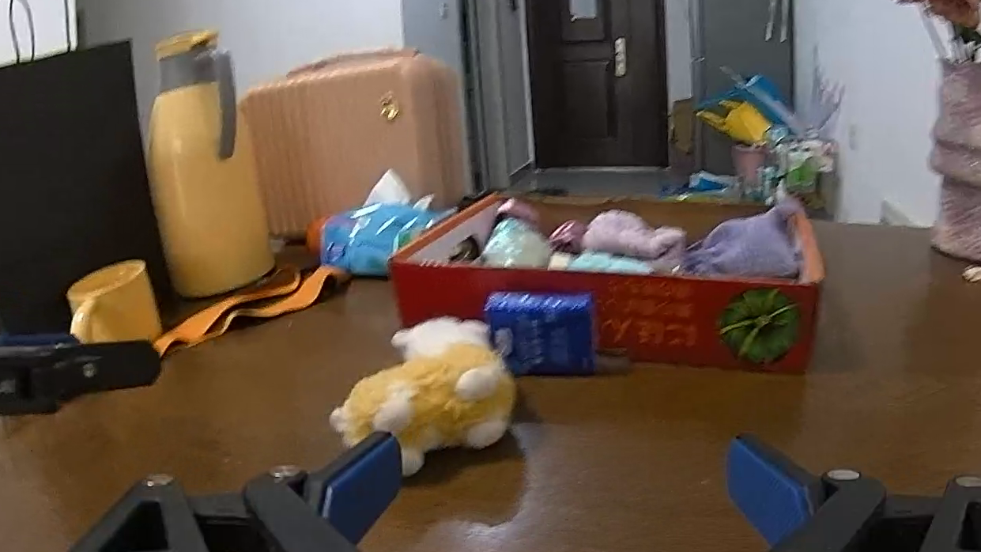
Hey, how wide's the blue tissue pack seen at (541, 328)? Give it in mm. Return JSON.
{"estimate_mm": 72}
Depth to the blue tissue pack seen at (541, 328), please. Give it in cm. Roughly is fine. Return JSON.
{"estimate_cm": 40}
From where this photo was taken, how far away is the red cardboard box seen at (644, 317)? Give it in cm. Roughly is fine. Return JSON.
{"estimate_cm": 41}
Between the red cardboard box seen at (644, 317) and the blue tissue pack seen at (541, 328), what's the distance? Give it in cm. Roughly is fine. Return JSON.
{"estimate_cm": 7}
